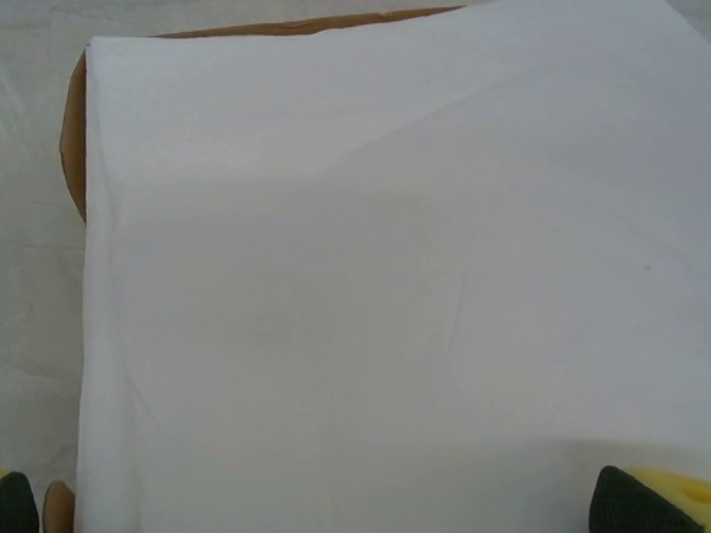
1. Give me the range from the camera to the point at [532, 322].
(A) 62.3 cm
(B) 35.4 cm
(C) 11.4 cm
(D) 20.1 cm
C
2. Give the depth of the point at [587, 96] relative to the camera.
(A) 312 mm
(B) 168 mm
B
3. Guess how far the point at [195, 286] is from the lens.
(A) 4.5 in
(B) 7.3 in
A
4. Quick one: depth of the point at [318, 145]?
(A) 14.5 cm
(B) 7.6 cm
A
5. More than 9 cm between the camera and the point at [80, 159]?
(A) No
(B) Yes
B
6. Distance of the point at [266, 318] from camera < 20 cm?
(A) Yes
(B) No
A
